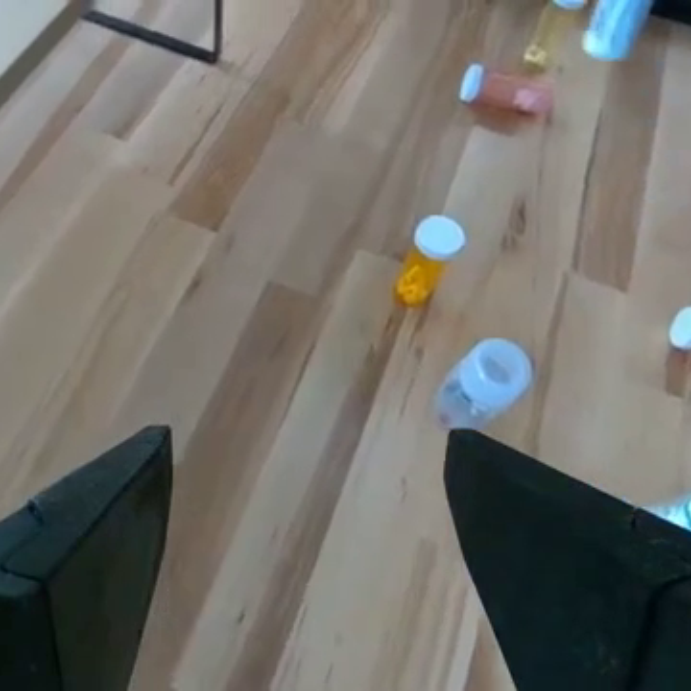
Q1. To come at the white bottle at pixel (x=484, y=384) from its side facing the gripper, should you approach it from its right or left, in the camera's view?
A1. Left

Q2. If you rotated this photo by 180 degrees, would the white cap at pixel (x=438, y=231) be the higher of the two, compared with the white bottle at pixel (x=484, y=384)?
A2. No

